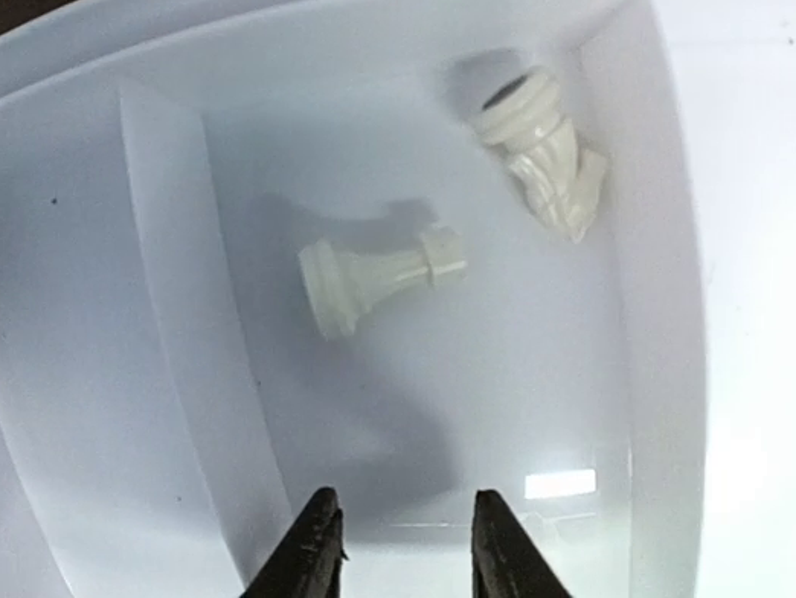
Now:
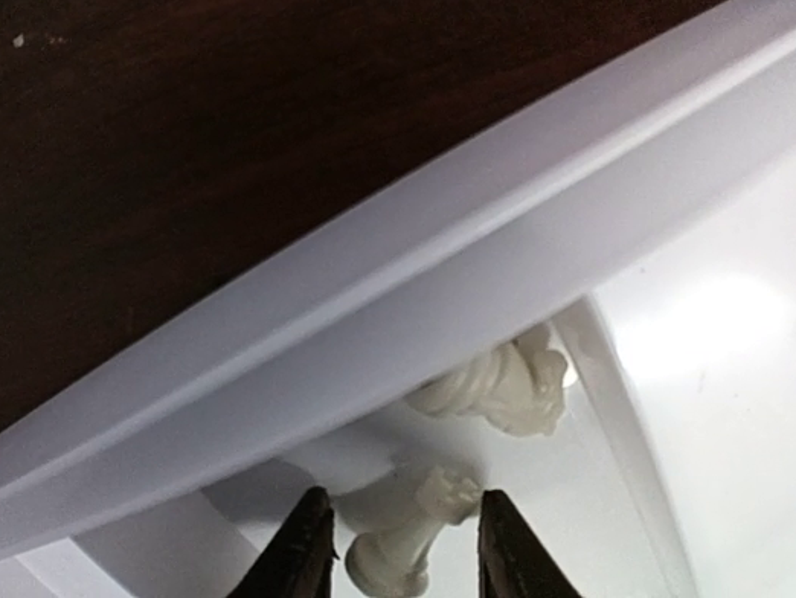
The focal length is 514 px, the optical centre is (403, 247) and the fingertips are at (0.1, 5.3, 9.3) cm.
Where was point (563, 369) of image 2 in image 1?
[601, 167]
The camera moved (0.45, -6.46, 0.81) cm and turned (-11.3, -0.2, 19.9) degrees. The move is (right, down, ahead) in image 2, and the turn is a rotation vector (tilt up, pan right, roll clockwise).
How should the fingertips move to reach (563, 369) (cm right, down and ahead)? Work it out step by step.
In image 1: (601, 167)
Lens distortion: small
Without the rotation = (601, 167) rotated by (11.3, 0.2, -19.9) degrees = (556, -9)
Shift in y = -9 − 369 = -378 px
Pixels from centre = -9 − 247 = -256 px
Depth = (focal length × move down − pixels from centre × move ahead) / shift = (514 × (-6.46) − (-256) × 0.81) / (-378) = (-3320.44 − (-207.36)) / (-378) = -3113.08 / (-378) = 8.2 cm
Right of the camera ≈ 2.7 cm
Down from the camera ≈ 2.1 cm
Offset = (right, down, depth) − fingertips = (2.7, 2.1, 8.2) − (0.1, 5.3, 9.3) = (2.6, -3.2, -1.1) cm
Between the fingers? no
